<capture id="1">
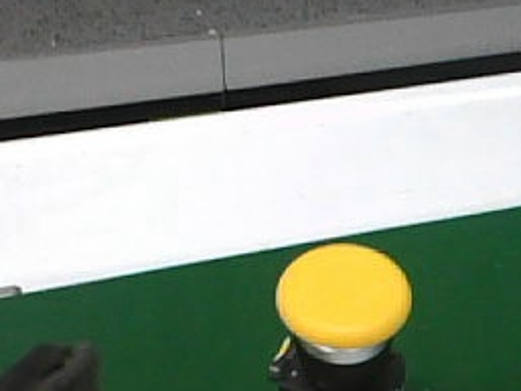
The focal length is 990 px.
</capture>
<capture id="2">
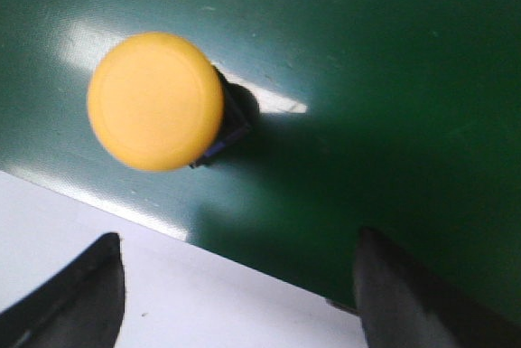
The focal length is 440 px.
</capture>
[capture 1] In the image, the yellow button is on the right.
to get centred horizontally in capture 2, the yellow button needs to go right.
